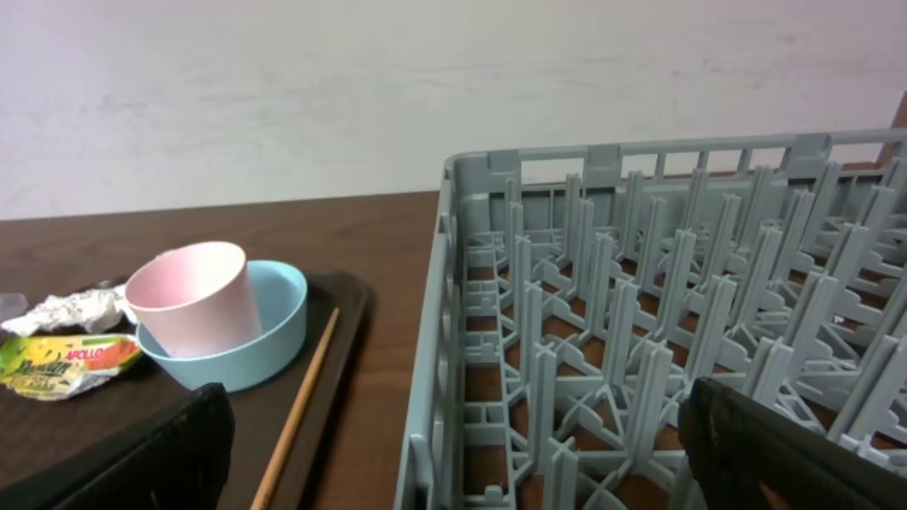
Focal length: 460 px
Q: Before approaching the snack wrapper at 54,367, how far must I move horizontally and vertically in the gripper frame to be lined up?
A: Left: 0.295 m and down: 0.147 m.
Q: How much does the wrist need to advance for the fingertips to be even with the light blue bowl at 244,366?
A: 0.176 m.
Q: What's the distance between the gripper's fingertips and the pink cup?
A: 0.237 m.
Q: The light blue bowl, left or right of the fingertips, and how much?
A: Left: 0.139 m.
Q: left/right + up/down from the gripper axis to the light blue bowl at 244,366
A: Left: 0.139 m and down: 0.126 m.
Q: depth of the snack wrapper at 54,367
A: 0.339 m.
